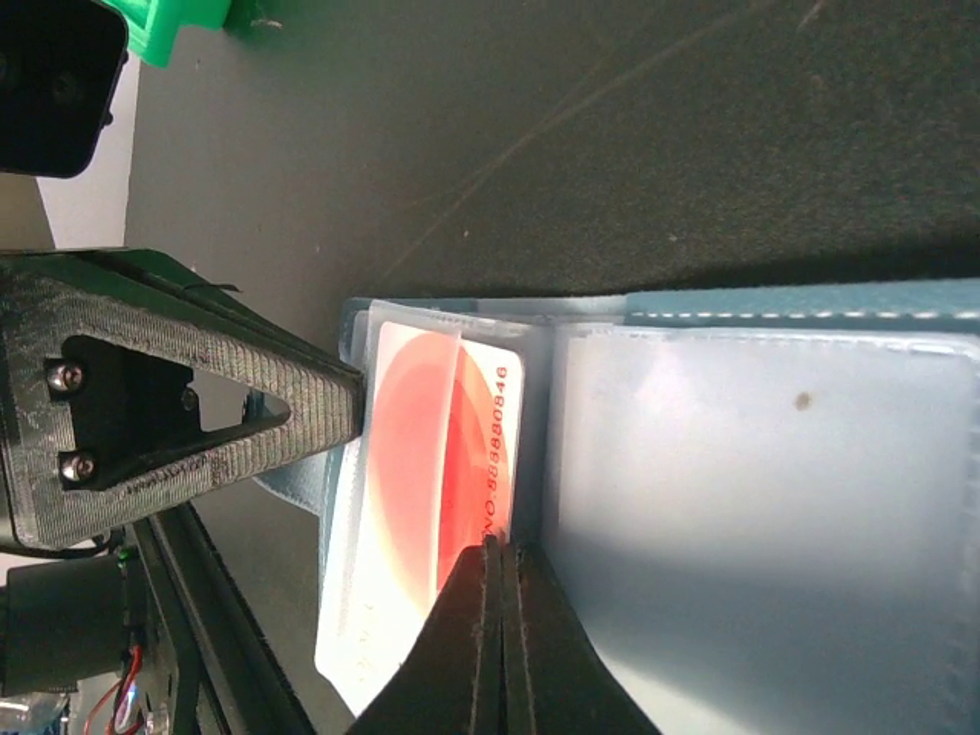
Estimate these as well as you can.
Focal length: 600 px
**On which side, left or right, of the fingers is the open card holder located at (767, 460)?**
Right.

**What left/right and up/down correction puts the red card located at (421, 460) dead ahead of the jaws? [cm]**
Left by 1.5 centimetres; up by 0.7 centimetres.

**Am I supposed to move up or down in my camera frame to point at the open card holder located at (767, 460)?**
Up.

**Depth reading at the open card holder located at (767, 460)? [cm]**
About 7.5 centimetres.

